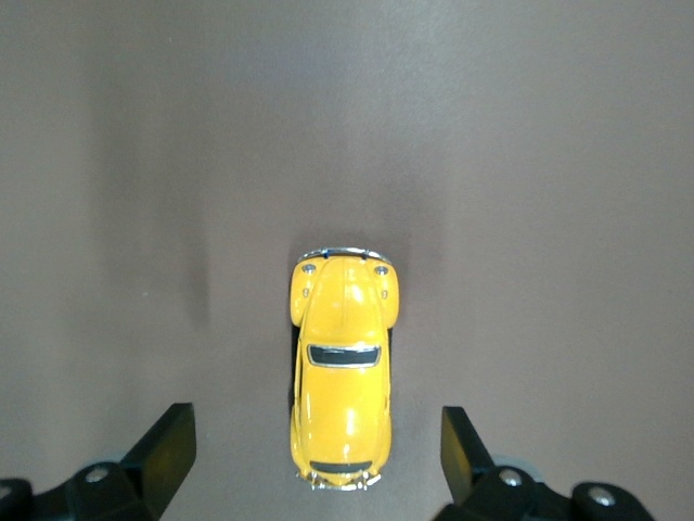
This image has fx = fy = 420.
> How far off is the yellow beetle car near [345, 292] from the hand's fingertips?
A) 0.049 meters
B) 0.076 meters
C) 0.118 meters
A
